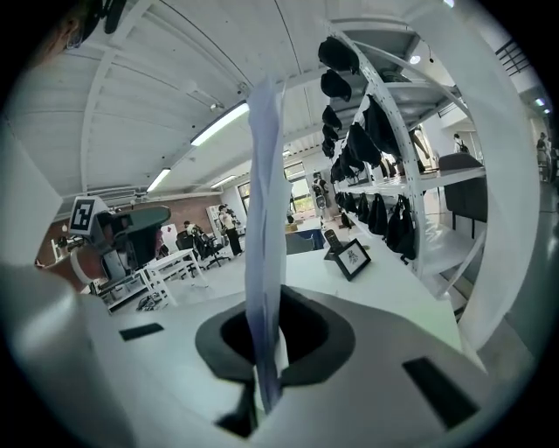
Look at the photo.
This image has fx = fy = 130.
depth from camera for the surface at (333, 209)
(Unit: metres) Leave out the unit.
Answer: 4.494
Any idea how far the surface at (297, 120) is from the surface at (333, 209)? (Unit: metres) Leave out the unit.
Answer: 3.094
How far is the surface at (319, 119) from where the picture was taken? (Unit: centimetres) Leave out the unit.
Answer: 273.4
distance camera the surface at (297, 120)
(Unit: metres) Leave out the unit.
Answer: 2.643
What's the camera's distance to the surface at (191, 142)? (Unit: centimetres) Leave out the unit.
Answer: 174.2
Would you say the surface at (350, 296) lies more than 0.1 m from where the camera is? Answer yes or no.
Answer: yes
